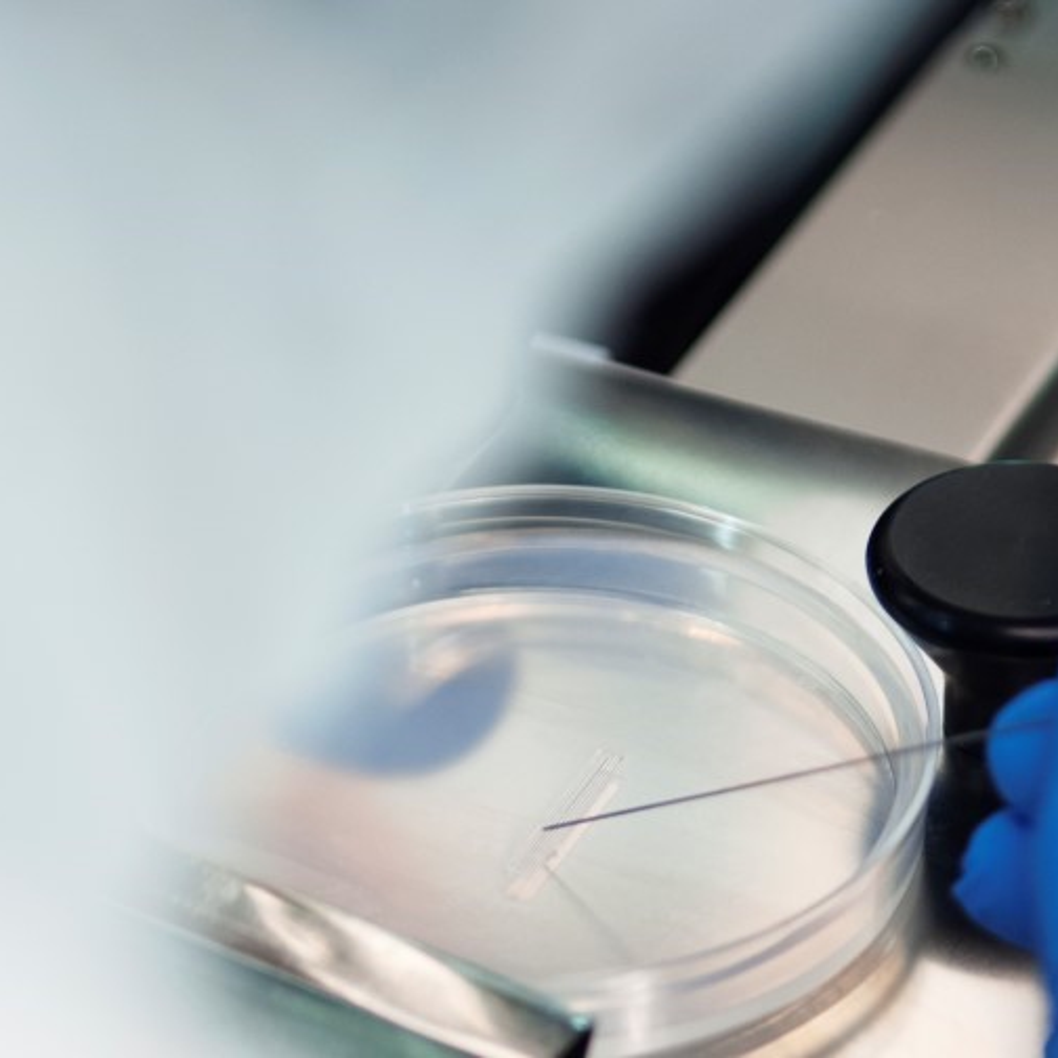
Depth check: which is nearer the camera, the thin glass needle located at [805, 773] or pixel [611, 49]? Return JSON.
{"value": "thin glass needle located at [805, 773]"}

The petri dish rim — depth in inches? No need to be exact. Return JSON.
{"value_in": 19}

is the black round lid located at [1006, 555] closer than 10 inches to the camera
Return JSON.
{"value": false}

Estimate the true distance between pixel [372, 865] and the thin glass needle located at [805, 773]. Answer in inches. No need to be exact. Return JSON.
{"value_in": 2}

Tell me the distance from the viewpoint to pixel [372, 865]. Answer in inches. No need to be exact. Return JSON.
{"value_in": 18}

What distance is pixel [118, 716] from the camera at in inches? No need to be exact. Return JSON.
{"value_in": 19}

